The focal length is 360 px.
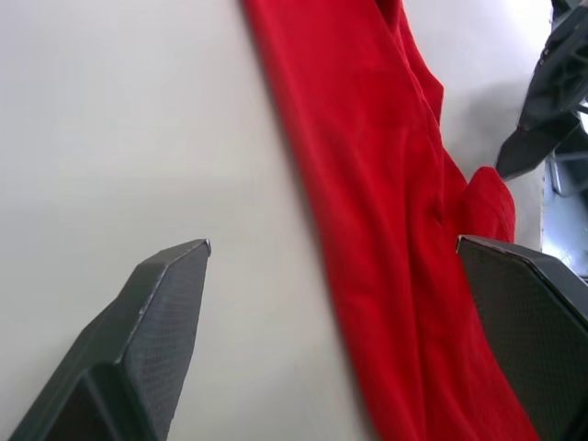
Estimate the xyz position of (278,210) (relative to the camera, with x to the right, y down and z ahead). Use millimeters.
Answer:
(-6, -4, 155)

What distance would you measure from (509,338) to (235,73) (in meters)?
0.16

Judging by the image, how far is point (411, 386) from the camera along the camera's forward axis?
0.14 meters

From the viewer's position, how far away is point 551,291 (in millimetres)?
65

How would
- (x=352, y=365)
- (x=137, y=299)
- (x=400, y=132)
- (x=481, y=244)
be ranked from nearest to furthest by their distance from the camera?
(x=137, y=299), (x=481, y=244), (x=352, y=365), (x=400, y=132)

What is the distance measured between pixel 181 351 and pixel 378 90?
0.18 m

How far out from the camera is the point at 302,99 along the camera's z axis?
7.24 inches

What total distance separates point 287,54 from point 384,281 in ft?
0.41

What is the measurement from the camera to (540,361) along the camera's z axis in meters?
0.07

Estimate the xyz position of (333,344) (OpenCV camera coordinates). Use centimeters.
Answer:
(1.6, 4.9, 14.2)

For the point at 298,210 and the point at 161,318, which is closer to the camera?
the point at 161,318

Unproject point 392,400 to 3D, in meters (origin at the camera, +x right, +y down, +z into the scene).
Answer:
(0.038, 0.070, 0.139)

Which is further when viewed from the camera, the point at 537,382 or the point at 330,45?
the point at 330,45

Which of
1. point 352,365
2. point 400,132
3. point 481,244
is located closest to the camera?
point 481,244

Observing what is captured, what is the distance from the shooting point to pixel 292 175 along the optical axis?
6.59 inches

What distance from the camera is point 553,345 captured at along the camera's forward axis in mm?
63

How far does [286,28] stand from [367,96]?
0.189 ft

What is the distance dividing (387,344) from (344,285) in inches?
1.17

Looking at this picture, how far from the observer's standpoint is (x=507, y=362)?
74 millimetres

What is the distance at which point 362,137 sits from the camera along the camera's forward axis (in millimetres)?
195

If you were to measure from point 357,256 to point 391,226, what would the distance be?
0.085 ft

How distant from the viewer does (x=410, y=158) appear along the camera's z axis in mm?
209

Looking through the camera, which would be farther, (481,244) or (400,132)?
(400,132)
